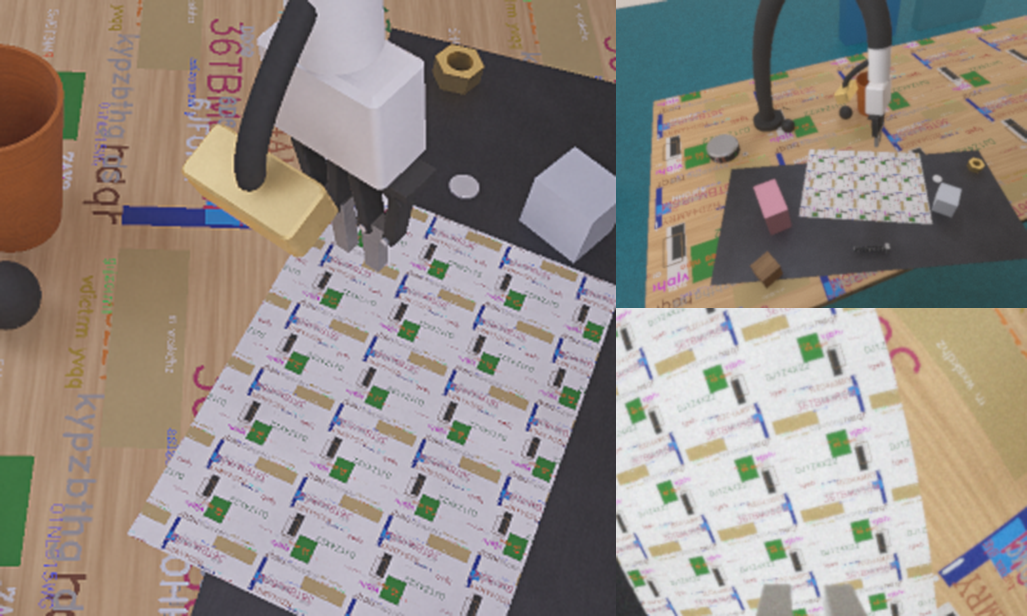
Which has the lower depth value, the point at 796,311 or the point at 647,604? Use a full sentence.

Weighing the point at 796,311 against the point at 647,604 for camera distance, the nearer is the point at 796,311.

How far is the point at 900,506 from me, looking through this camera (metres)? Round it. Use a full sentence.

The point at 900,506 appears at a camera distance of 0.21 m.

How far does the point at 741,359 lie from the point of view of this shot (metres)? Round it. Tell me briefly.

The point at 741,359 is at a depth of 0.19 m.

